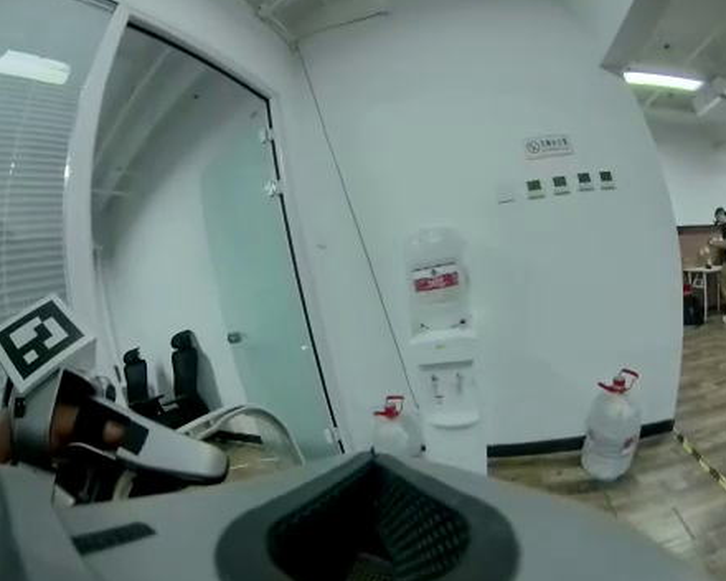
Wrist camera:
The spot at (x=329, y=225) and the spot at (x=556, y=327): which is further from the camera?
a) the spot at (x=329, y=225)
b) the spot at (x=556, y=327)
a

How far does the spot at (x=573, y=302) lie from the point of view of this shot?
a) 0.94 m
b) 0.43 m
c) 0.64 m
a

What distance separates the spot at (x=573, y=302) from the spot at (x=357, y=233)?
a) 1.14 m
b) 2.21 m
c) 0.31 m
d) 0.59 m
a

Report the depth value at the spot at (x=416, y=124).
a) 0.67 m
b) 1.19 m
b

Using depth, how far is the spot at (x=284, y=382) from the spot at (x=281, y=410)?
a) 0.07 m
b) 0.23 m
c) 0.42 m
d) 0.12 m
b

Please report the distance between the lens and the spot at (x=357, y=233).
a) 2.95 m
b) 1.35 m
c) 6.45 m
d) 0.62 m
b

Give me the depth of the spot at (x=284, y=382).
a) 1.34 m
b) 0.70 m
a

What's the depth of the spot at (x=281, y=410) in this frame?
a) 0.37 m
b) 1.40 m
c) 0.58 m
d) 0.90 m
b

